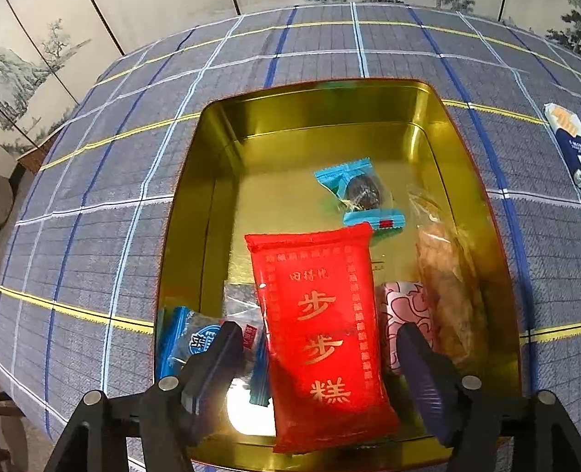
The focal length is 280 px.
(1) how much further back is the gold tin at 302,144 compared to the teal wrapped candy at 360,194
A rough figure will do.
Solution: About 6 cm.
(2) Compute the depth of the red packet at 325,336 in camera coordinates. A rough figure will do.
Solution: About 12 cm from the camera.
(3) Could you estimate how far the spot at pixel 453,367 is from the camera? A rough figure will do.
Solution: Around 7 cm.
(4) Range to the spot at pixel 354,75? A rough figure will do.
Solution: The spot at pixel 354,75 sits about 26 cm away.
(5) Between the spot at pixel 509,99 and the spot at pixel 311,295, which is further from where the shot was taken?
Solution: My answer is the spot at pixel 509,99.
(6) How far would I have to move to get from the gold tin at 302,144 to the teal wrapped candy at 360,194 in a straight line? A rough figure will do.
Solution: They're about 8 cm apart.
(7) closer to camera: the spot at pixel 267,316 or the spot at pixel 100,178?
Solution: The nearer one is the spot at pixel 267,316.
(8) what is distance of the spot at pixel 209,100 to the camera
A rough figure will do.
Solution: 29 cm.
